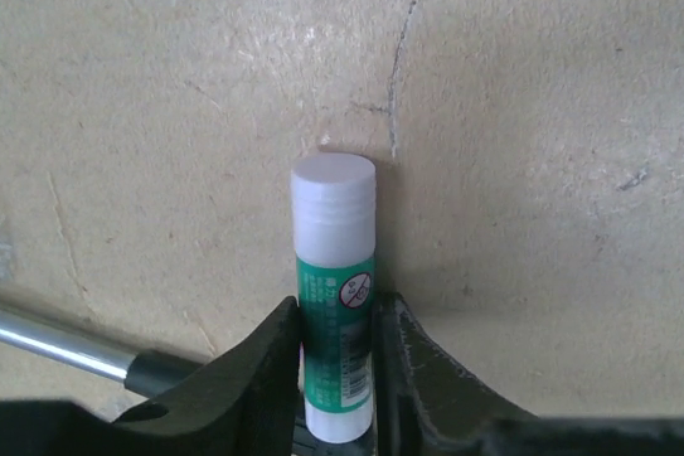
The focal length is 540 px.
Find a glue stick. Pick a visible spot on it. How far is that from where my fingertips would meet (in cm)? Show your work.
Where the fingertips would meet: pixel (345, 301), depth ~ 14.8 cm
Glue stick: pixel (331, 175), depth ~ 12.3 cm
Ahead = object depth - fingertip depth = 12.3 - 14.8 = -2.5 cm
Right of the fingertips ~ -0.2 cm
Down from the fingertips ~ -3.3 cm
Total distance = sqrt(ahead**2 + right**2 + down**2) = sqrt((-2.5)**2 + (-0.2)**2 + (-3.3)**2) = 4.1 cm
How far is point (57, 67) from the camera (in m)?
0.14
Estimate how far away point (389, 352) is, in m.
0.10
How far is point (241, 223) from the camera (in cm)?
15.0
